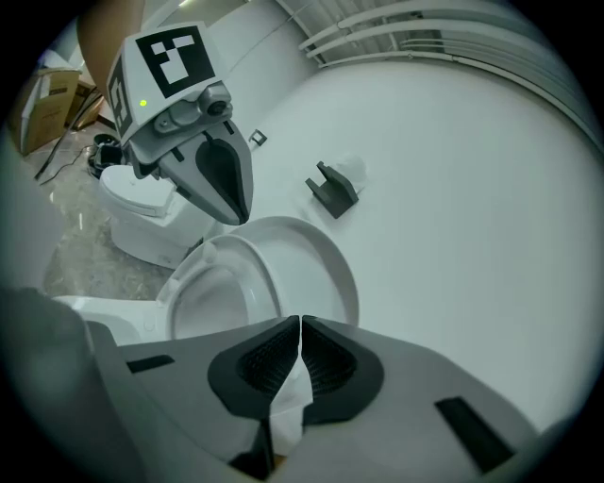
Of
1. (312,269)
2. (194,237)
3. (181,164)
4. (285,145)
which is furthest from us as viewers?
(285,145)

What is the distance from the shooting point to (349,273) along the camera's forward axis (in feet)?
0.602

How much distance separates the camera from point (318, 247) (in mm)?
233

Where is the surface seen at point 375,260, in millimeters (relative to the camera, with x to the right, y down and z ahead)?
(192, 47, 348)

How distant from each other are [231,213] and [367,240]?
0.351 meters

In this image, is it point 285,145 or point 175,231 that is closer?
point 175,231

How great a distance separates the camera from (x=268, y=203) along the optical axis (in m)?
0.704

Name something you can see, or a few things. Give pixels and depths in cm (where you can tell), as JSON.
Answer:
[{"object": "toilet seat", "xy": [238, 256]}, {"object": "upright lid", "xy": [321, 276], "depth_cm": 22.1}]

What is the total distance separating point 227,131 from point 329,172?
0.352 metres

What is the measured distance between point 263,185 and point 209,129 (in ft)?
2.503

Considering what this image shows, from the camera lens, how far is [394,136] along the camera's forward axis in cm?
41.7

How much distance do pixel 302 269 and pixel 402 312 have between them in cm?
26.4

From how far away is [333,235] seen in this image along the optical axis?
0.438 m

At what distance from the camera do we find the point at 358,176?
1.352ft

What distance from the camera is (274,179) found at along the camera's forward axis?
0.762 metres

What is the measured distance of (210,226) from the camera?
0.760 metres

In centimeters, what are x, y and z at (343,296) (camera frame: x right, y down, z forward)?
(5.9, 7.7, 19.3)

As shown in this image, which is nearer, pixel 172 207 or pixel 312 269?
pixel 312 269
